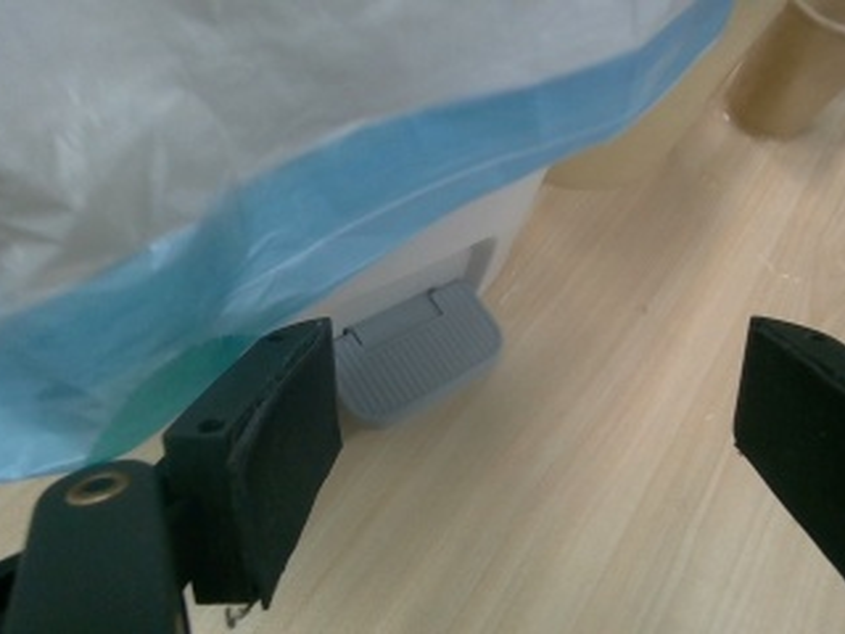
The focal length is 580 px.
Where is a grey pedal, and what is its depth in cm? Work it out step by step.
Location: (421, 350)
Opposite edges: (390, 308), (438, 397)
Apparent size = sqrt((438 - 390)^2 + (397 - 308)^2) = 101 px
Actual size ≈ 4.1 cm
Depth = focal length * actual size / apparent size = 580 * 4.1 / 101 = 23.5 cm
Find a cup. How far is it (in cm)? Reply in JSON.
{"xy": [825, 38], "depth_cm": 30.2}
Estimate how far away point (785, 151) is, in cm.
36.8
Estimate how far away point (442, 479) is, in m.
0.23
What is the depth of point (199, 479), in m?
0.06
